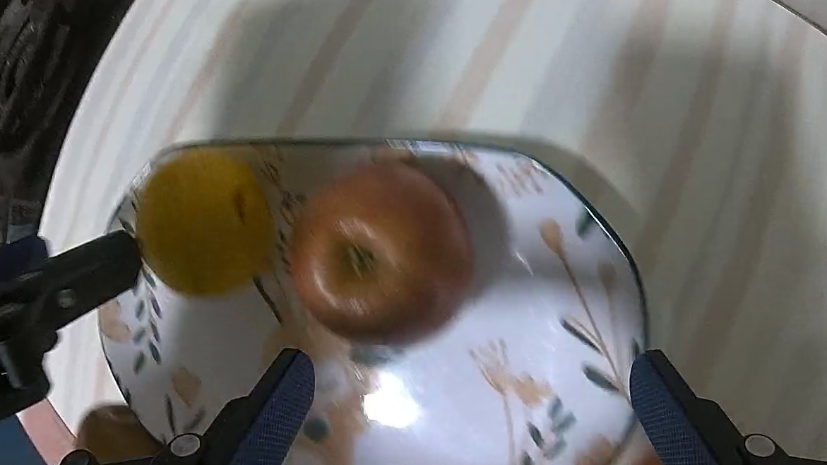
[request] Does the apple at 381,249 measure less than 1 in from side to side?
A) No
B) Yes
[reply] A) No
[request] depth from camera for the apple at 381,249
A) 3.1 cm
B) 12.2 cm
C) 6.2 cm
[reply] B) 12.2 cm
